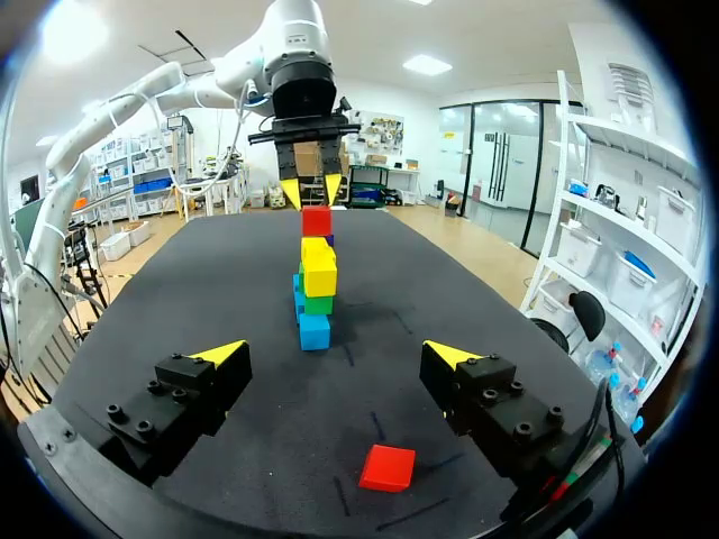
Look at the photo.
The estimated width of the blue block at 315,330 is 30 millimeters.
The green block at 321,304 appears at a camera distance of 249 millimeters.
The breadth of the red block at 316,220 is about 31 millimeters.
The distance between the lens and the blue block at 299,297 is 285 millimeters.
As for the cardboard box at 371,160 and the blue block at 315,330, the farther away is the cardboard box.
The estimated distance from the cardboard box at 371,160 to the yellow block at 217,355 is 4679 millimeters.
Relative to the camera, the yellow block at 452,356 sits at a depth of 82 millimeters.
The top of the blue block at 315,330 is 30 millimeters above the work surface.
